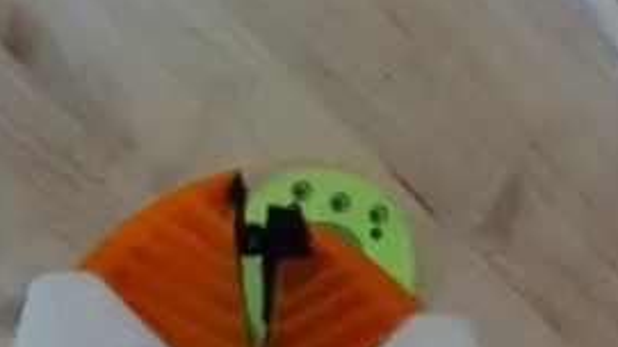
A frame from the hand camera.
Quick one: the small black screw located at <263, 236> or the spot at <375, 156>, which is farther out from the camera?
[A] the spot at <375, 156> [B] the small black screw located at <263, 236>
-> A
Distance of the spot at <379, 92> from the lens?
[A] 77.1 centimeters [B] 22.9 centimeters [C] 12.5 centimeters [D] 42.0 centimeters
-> D
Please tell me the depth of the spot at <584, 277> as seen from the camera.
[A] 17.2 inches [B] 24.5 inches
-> A
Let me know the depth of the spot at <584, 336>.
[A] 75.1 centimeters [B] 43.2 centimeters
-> B
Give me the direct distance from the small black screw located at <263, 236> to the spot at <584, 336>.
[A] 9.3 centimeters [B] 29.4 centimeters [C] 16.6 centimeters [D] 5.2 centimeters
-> B
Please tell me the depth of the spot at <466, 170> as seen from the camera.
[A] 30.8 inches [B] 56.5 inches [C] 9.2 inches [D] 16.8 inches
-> D
